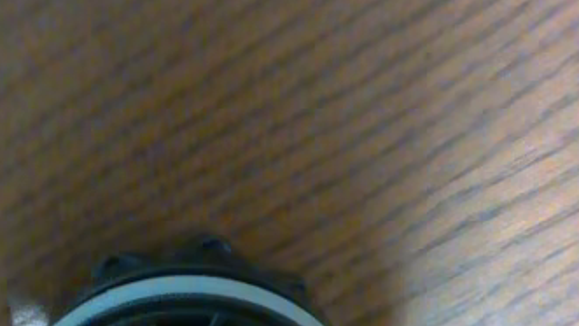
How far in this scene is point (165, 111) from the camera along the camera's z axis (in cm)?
8.7

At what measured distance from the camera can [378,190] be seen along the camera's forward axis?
95 mm

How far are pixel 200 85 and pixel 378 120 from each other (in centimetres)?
2.9

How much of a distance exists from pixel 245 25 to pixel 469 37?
34 millimetres

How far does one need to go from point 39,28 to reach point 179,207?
3.5 centimetres

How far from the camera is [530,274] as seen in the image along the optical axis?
0.103 metres

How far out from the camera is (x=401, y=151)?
0.095m

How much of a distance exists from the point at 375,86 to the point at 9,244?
0.064 metres

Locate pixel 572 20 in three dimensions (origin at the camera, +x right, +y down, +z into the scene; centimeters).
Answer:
(4.2, -2.1, 9.5)

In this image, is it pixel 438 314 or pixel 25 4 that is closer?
pixel 25 4

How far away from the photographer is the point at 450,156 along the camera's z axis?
0.096m

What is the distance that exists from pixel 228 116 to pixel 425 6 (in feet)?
0.111

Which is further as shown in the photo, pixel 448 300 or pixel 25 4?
pixel 448 300

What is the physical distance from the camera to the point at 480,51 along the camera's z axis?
0.307 ft

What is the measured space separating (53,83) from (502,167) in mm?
73

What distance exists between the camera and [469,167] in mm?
97

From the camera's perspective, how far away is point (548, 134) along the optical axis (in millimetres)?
98

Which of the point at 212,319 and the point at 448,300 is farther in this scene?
the point at 448,300

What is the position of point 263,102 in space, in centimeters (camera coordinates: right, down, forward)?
(-0.4, -0.9, 9.0)

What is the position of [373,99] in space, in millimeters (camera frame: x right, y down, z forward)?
(13, -10, 92)

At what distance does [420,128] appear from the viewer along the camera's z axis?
0.094m
